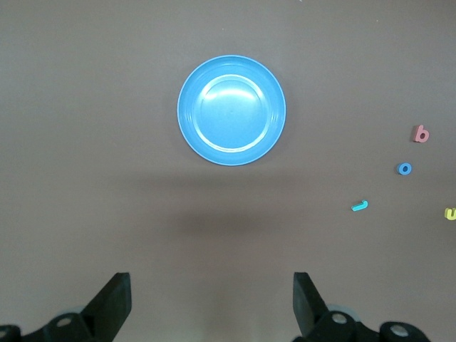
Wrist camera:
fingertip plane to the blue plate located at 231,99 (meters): 0.366
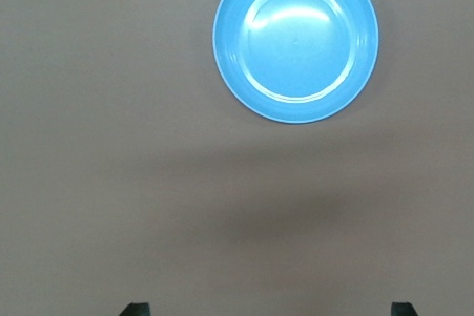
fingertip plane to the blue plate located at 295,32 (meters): 0.352
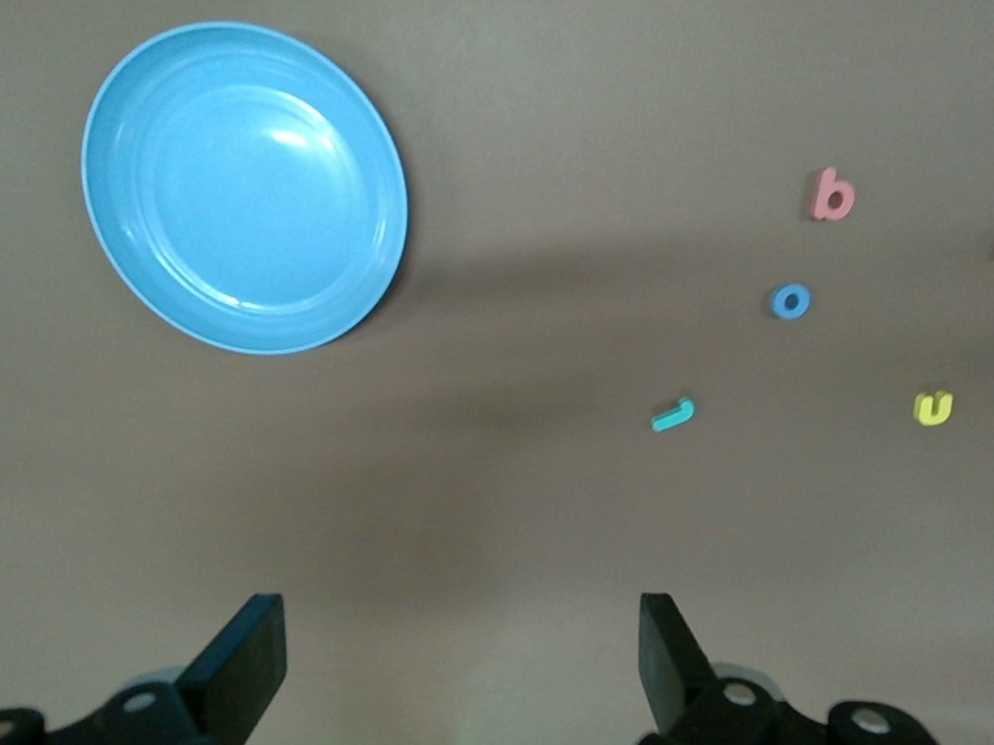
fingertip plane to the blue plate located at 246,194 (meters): 0.236
